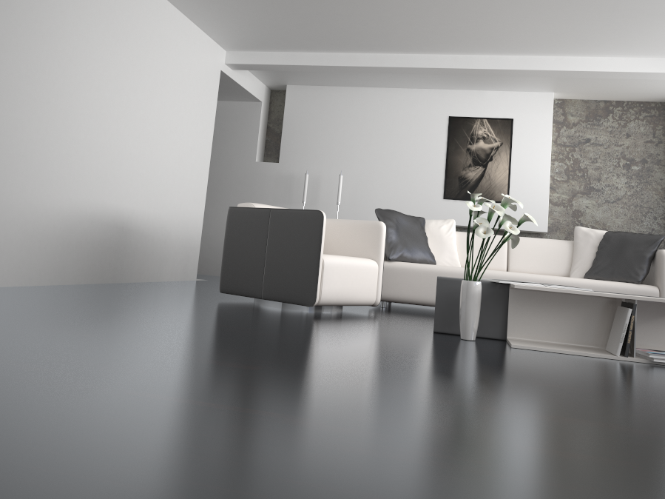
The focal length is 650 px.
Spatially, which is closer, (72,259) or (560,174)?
(72,259)

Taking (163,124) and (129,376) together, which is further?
(163,124)

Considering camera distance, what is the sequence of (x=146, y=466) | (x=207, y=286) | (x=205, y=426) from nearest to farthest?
(x=146, y=466), (x=205, y=426), (x=207, y=286)

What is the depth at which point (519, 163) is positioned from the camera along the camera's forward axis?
7.53 m

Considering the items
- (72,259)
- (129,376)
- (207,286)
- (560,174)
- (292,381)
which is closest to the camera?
(129,376)

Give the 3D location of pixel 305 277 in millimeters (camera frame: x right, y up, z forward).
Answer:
(-175, -173, 4196)

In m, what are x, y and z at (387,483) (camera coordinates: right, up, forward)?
(0.09, -0.39, 1.16)

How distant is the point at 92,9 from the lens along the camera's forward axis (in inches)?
179

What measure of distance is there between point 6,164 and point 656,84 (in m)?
6.30

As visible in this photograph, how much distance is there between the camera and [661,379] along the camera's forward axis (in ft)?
9.06

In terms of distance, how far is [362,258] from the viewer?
15.0ft

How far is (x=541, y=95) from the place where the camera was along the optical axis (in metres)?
7.49

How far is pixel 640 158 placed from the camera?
7504mm

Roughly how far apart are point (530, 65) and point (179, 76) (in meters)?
3.40

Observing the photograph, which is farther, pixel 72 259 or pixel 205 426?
pixel 72 259

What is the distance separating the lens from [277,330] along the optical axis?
3.17 m

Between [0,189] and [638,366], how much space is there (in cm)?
363

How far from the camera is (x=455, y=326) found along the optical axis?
12.3 feet

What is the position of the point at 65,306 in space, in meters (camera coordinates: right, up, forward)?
(-1.34, -0.28, 3.31)

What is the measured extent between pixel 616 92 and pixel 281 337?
5945 mm

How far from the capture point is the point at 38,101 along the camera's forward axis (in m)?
4.13

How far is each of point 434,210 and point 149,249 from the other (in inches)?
136

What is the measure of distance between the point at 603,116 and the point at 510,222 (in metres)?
5.03
